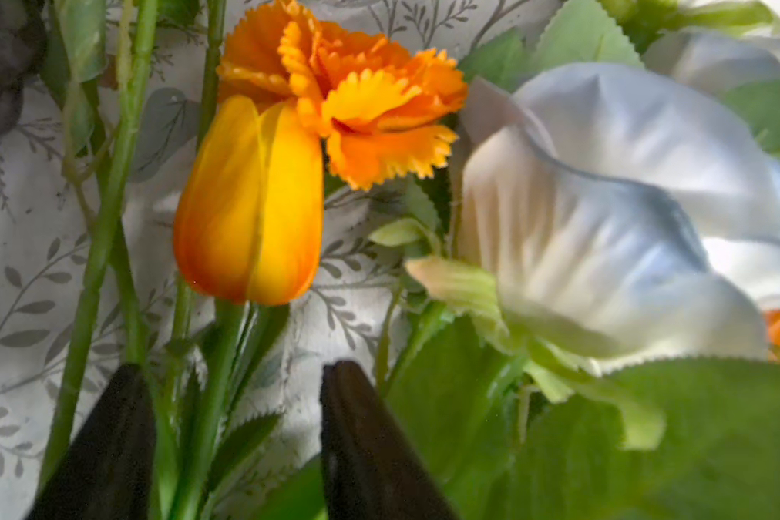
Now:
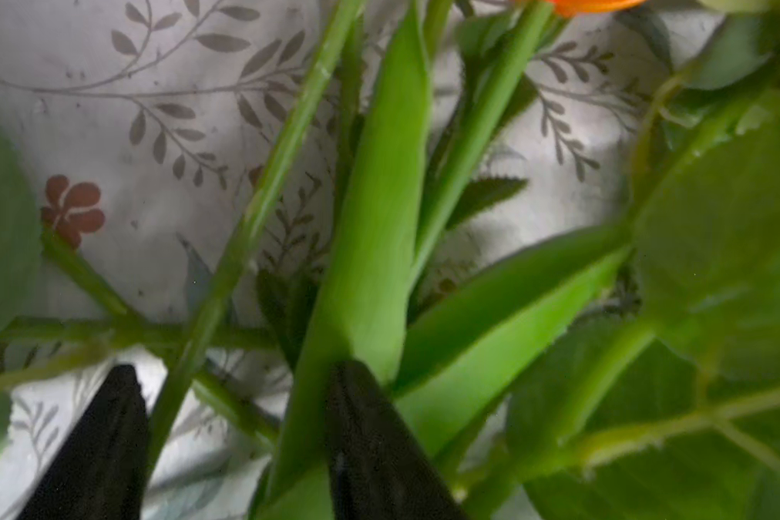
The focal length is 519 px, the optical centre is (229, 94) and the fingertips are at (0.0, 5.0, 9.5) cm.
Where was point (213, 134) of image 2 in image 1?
[27, 424]
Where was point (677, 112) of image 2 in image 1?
[411, 303]
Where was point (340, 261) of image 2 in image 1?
out of view
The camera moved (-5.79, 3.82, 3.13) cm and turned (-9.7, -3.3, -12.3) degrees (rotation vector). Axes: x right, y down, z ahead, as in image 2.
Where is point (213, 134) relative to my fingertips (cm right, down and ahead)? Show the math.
Match in image 1: (27, 424)
Lens distortion: small
Corrected for the turn = (27, 424) rotated by (9.7, 3.3, 12.3) degrees = (25, 266)
Shift in x = 25 - 213 = -188 px
Pixels from centre = 25 - 229 = -204 px
Depth = (focal length · move right - pixels from centre · move ahead) / shift = (519 · (-5.79) - (-204) · 3.13) / (-188) = (-3005.01 - (-638.52)) / (-188) = -2366.49 / (-188) = 12.6 cm
Right of the camera = (x - centre x) · depth / focal length = (213 - 229) · 12.6 / 519 = -0.4 cm
Down from the camera = (y - centre y) · depth / focal length = (134 - 94) · 12.6 / 519 = 1.0 cm
From the fingertips = (right, down, depth) - fingertips = (-0.4, 1.0, 12.6) - (0.0, 5.0, 9.5) = (-0.4, -4.0, 3.1) cm
Between the fingers? no
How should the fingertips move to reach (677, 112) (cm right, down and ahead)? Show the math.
Match in image 1: (411, 303)
Lens distortion: small
Corrected for the turn = (411, 303) rotated by (9.7, 3.3, 12.3) degrees = (395, 245)
Shift in x = 395 - 677 = -282 px
Pixels from centre = 395 - 229 = 166 px
Depth = (focal length · move right - pixels from centre · move ahead) / shift = (519 · (-5.79) - 166 · 3.13) / (-282) = (-3005.01 - 519.58) / (-282) = -3524.59 / (-282) = 12.5 cm
Right of the camera = (x - centre x) · depth / focal length = (677 - 229) · 12.5 / 519 = 10.8 cm
Down from the camera = (y - centre y) · depth / focal length = (112 - 94) · 12.5 / 519 = 0.4 cm
From the fingertips = (right, down, depth) - fingertips = (10.8, 0.4, 12.5) - (0.0, 5.0, 9.5) = (10.8, -4.6, 3.0) cm
Between the fingers? no
